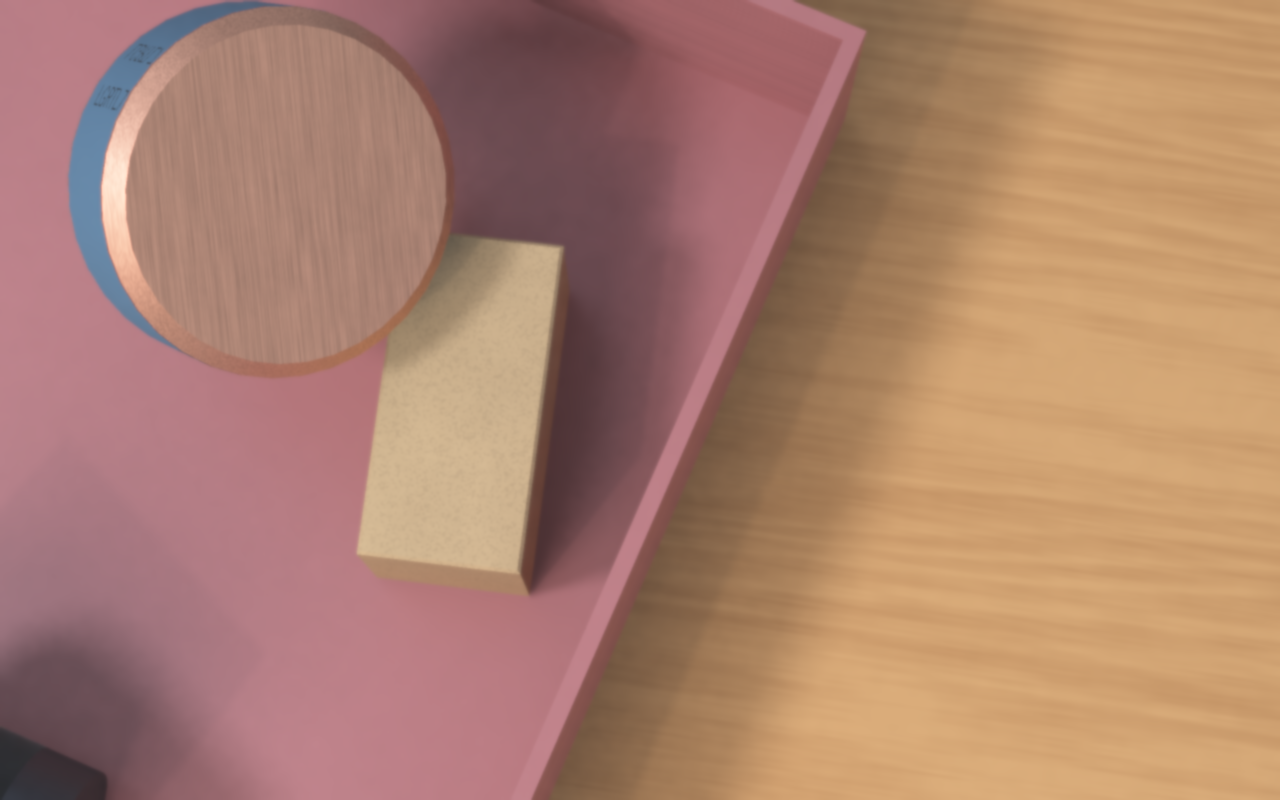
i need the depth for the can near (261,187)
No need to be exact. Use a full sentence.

Seen from the camera, the can near (261,187) lies at a depth of 62cm.

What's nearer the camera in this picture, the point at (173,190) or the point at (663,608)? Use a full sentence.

When the point at (173,190) and the point at (663,608) are compared by distance to the camera, the closer is the point at (173,190).

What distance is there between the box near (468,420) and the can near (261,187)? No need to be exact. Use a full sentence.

The distance of the box near (468,420) from the can near (261,187) is about 8cm.

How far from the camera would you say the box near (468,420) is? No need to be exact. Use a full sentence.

Looking through the camera, the box near (468,420) is about 66cm away.

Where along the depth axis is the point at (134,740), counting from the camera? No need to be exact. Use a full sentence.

The camera depth at the point at (134,740) is 70cm.

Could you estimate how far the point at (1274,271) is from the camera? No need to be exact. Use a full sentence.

Judging by eye, the point at (1274,271) is 72cm from the camera.

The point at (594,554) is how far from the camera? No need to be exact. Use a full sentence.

The point at (594,554) sits 71cm from the camera.

